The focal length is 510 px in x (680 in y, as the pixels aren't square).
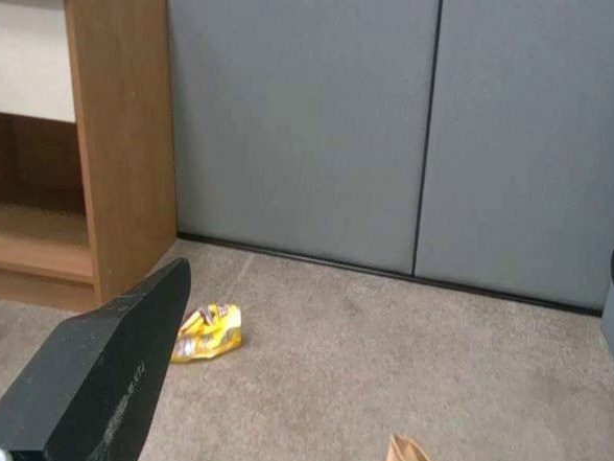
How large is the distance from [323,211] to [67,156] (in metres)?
0.58

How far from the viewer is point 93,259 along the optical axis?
35.64 inches

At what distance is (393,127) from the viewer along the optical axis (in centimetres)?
101.9

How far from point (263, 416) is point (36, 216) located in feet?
2.05

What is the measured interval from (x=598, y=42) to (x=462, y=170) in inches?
11.79

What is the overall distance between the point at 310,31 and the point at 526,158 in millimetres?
463

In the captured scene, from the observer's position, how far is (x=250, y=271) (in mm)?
1091

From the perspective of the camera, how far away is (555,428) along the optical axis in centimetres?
75.2

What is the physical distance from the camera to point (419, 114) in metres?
1.00

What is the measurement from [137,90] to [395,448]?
68.2 centimetres

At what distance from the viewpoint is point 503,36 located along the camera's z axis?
91.6cm

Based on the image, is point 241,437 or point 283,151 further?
point 283,151

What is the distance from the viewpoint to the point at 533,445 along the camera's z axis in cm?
71.9

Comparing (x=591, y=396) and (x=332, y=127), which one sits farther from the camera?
(x=332, y=127)

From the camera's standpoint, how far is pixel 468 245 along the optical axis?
1.04 m

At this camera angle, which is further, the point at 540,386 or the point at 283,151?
the point at 283,151

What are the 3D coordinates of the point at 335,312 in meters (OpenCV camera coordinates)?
(0.058, 0.119, 0.981)

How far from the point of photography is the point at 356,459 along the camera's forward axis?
69.5 cm

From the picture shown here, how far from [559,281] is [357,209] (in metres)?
0.44

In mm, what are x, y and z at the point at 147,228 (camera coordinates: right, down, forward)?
(-317, -2, 1065)

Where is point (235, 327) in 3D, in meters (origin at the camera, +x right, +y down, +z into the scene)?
(-0.118, 0.124, 0.872)
